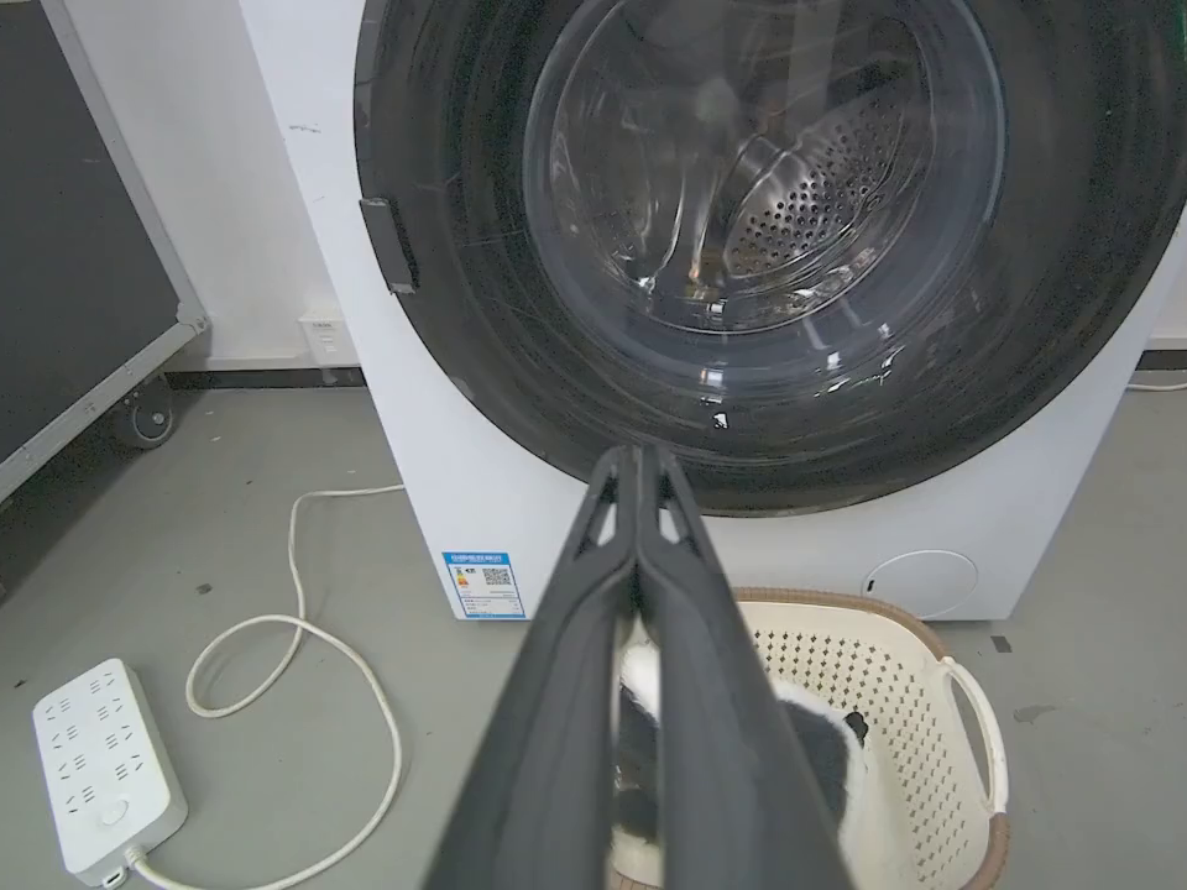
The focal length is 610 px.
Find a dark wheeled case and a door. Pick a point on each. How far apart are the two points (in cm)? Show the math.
Dark wheeled case: at (5, 273), depth ≈ 73.7 cm
Door: at (461, 310), depth ≈ 41.7 cm
Difference in the image plane ≈ 71.7 cm
Depth difference = 73.7 - 41.7 = 32.0 cm
Total distance = √(difference in the image plane² + depth difference²) = √(71.7² + 32.0²) = 78.5 cm
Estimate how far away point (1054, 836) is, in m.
0.51
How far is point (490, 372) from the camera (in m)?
0.44
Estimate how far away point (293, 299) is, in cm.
106.5
